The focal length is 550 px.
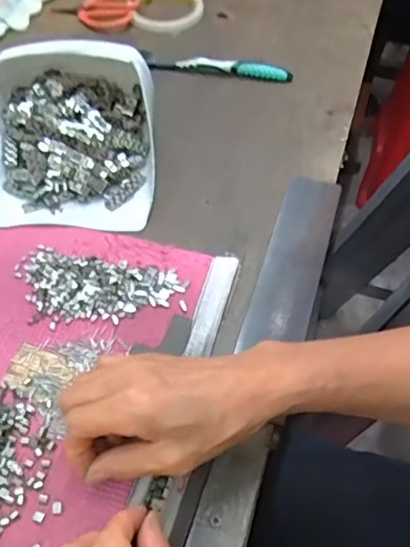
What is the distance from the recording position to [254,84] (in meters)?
0.640

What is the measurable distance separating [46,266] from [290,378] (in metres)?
0.233

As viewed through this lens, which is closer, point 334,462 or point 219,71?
point 334,462

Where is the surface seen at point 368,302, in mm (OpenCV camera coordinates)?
(367, 66, 1253)

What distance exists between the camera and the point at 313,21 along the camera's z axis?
2.352 feet

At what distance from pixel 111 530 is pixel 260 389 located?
111mm

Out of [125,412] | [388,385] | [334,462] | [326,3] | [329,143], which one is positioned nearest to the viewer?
[125,412]

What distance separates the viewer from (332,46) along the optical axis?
0.681 meters

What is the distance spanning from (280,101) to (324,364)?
0.381 meters

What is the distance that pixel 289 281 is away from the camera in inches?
18.10

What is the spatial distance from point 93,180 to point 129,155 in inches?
1.81

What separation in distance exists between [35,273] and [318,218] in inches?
9.88

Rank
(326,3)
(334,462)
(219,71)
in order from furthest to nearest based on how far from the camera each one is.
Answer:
(326,3) > (219,71) > (334,462)

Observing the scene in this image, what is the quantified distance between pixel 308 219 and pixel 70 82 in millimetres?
266

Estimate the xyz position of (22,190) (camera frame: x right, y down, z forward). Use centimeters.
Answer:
(-16.7, -7.5, 50.6)

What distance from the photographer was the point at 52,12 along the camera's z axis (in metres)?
0.725

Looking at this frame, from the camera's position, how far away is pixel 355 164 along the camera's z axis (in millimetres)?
1602

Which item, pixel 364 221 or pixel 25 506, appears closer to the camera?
pixel 25 506

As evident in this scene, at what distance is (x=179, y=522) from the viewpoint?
0.333 metres

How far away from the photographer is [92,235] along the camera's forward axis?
1.580 feet

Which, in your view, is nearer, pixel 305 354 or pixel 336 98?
pixel 305 354

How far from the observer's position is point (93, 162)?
50.8 cm

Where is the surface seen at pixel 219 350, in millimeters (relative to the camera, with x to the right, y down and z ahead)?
(11, 60, 432)
